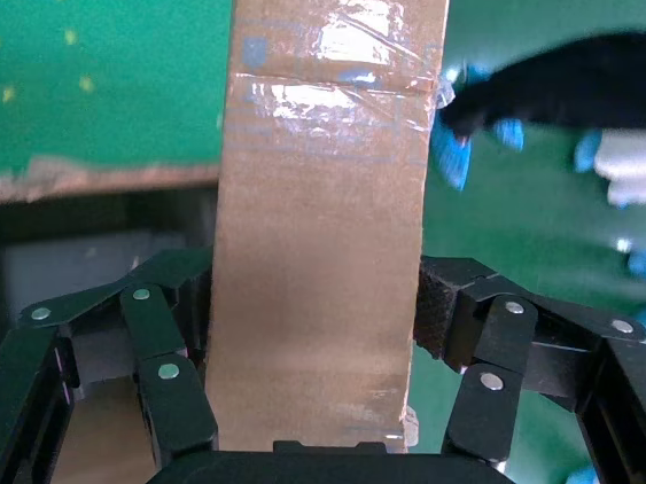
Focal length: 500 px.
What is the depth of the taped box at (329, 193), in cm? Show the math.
Actual size: about 5.0 cm
Edge pixels: (219, 184), (423, 201)
Size in the image = sqrt((423 - 219)^2 + (201 - 184)^2) = 205 px
Distance from the camera = focal length * actual size / size in the image = 500 * 5.0 / 205 = 12.2 cm
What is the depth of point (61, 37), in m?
0.547
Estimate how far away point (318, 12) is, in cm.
11.7
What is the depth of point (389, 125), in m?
0.121
